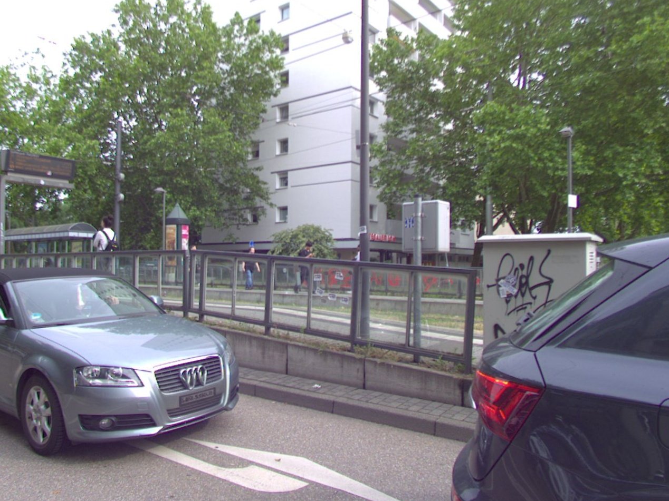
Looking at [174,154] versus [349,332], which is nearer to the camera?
[349,332]

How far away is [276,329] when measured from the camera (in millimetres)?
6371

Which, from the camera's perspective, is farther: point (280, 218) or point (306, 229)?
point (280, 218)

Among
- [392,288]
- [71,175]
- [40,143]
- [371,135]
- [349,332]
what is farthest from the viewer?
[40,143]

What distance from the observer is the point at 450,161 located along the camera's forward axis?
3910 centimetres

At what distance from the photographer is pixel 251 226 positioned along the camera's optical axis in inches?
1794

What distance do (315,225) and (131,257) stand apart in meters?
33.9

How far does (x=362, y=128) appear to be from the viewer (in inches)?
233

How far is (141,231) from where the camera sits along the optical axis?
52.9 metres

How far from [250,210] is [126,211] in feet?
31.7

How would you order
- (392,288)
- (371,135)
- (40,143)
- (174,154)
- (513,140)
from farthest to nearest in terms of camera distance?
1. (40,143)
2. (174,154)
3. (513,140)
4. (392,288)
5. (371,135)

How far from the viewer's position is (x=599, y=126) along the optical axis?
90.4 feet

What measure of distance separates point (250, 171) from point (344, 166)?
7.68m

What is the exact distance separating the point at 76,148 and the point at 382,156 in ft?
66.8

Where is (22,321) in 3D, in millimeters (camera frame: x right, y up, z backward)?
(-2618, -581, -4120)

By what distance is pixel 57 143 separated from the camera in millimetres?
32923

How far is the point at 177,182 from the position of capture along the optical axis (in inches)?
1347

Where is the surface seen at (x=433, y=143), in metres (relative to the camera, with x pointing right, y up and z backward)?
(6.07, 6.51, -34.08)

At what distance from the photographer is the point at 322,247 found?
34.3 meters

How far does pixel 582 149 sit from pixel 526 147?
236 centimetres

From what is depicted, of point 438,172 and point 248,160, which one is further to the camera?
point 248,160

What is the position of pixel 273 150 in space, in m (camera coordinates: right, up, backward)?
(-5.21, 8.17, -44.04)

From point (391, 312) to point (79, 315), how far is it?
10.4 metres
